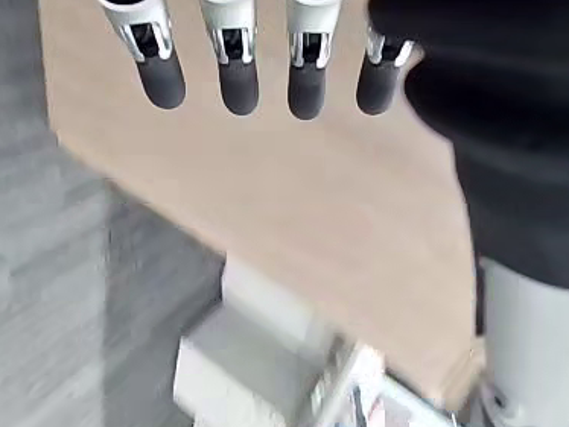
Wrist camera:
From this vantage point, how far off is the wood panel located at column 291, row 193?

Somewhere near 26.8 inches.

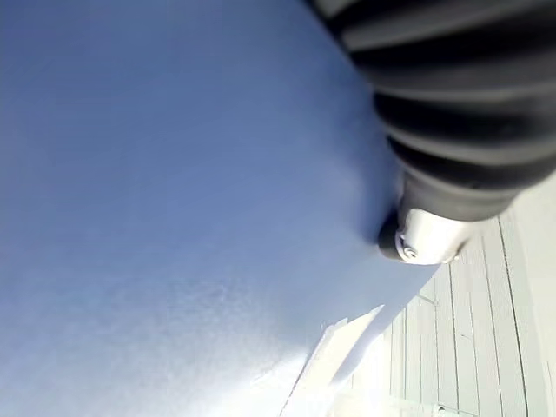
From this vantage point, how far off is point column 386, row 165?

Somewhere near 3.6 inches.

